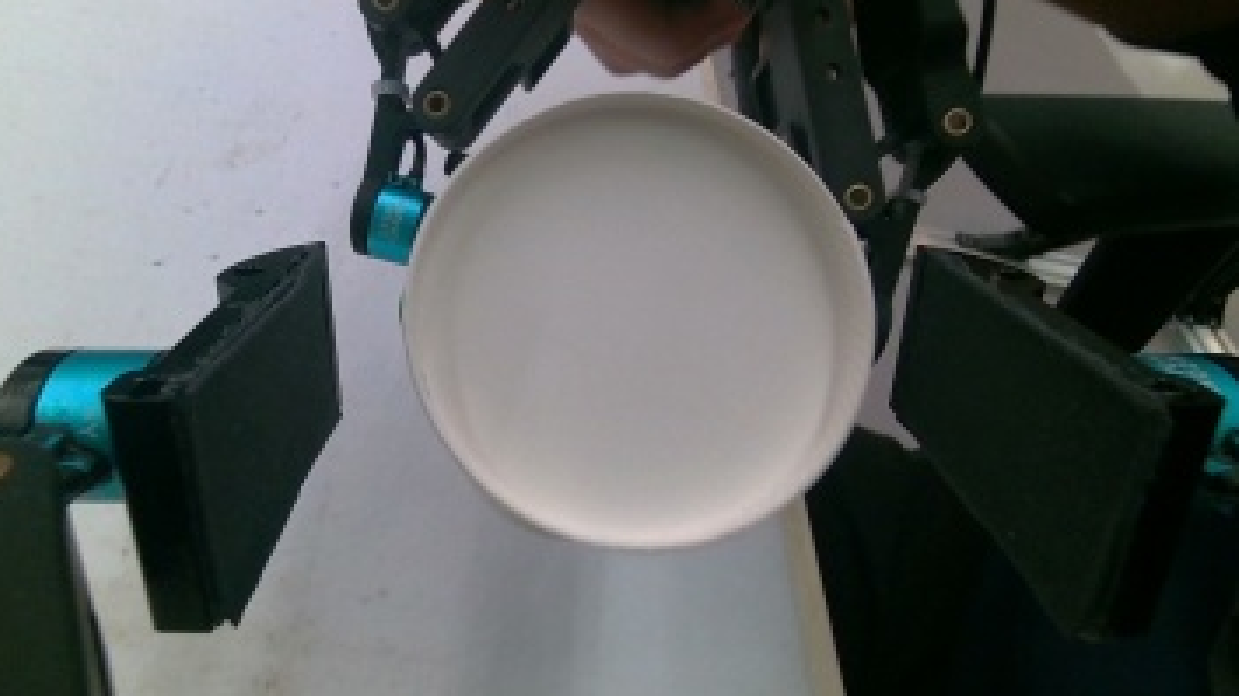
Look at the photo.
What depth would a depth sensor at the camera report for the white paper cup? 9.0 cm
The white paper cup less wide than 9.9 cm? yes
